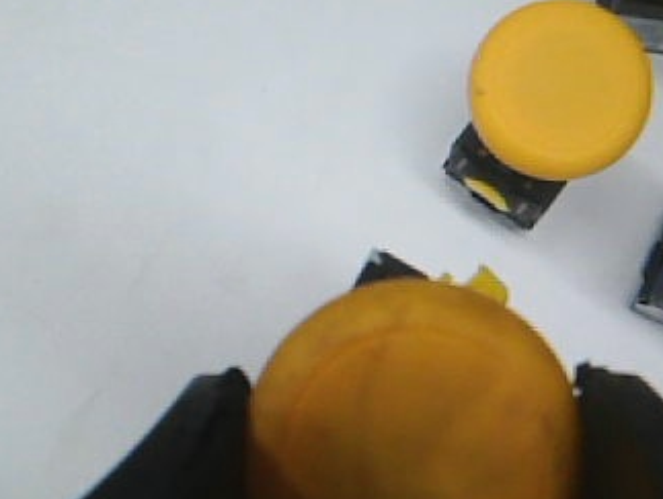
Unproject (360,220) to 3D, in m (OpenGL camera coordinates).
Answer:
(0.008, 0.008, -0.280)

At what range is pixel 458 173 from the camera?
0.241m

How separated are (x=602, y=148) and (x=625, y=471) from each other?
11.2 cm

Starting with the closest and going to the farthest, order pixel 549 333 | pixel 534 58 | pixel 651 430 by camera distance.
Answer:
pixel 651 430
pixel 534 58
pixel 549 333

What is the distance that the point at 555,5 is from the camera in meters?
0.206

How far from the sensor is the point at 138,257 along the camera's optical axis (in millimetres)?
282

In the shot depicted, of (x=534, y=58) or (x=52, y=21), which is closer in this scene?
(x=534, y=58)

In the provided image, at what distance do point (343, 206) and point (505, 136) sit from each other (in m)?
0.084

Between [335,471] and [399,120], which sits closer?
[335,471]

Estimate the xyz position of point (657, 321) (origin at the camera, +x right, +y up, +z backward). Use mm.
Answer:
(89, -20, -271)

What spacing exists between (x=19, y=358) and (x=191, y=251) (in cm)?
5.4

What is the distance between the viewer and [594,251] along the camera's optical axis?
0.901 ft

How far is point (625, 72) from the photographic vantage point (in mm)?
202

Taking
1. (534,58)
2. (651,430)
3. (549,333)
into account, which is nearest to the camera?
(651,430)

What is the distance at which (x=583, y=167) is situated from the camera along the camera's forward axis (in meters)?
0.203

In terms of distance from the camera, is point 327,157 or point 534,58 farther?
point 327,157

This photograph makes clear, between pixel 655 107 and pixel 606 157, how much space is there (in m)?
0.085

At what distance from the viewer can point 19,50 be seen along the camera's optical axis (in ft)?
0.953

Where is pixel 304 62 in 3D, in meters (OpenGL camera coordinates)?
(-0.008, 0.053, -0.285)

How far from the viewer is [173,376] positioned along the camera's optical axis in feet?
0.913

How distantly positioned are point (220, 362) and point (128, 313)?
2.9 centimetres

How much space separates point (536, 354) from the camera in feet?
0.382

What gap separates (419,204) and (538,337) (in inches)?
6.32
